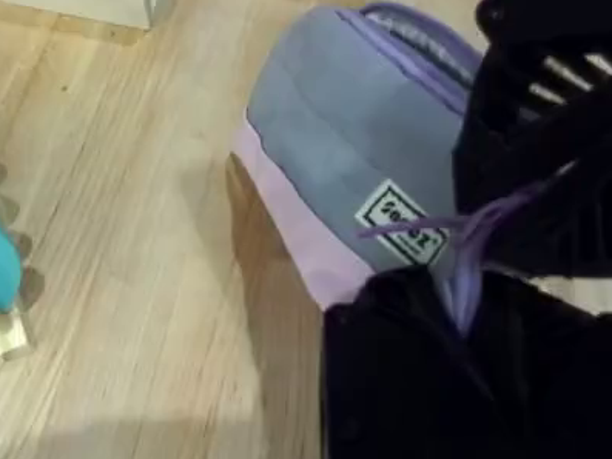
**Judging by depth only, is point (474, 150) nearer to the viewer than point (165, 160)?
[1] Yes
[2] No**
1

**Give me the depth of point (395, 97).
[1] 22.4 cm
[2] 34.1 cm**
1

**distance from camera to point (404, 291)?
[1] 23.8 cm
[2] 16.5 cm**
2

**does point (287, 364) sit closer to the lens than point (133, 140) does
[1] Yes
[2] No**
1

